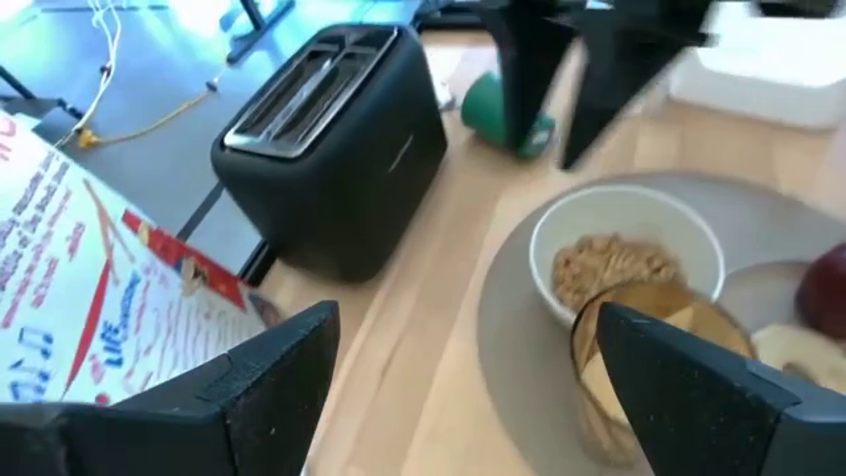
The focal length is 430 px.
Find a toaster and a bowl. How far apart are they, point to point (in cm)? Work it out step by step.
Toaster: at (331, 147), depth ~ 35.6 cm
Bowl: at (632, 210), depth ~ 40.2 cm
Offset across the image ~ 27.8 cm
Depth offset = 40.2 - 35.6 = 4.6 cm
Total distance = sqrt(offset across the image**2 + depth offset**2) = sqrt(27.8**2 + 4.6**2) = 28.2 cm
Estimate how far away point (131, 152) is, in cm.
228.8
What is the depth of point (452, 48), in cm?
72.6
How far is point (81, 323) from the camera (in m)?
0.24
